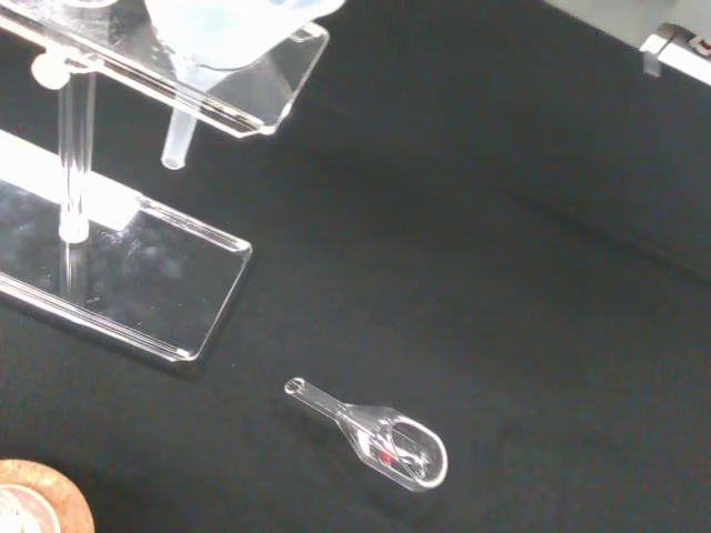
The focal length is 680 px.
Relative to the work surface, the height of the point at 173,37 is 0.19 m.
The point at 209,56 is 0.19 m above the work surface.
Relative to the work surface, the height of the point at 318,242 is 0.00 m.
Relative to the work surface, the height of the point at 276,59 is 0.19 m.
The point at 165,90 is 0.18 m above the work surface.
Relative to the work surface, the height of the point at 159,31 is 0.19 m.
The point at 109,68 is 0.18 m above the work surface.
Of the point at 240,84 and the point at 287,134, the point at 240,84 is higher.
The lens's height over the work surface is 0.37 m.
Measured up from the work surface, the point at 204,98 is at 0.18 m.
